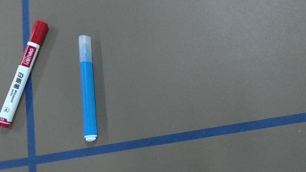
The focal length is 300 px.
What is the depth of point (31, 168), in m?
0.37
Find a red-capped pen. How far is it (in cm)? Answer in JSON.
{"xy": [19, 82], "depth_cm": 37.9}
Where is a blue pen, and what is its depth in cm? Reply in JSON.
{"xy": [88, 92], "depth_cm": 36.4}
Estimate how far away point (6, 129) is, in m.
0.38
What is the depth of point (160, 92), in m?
0.36
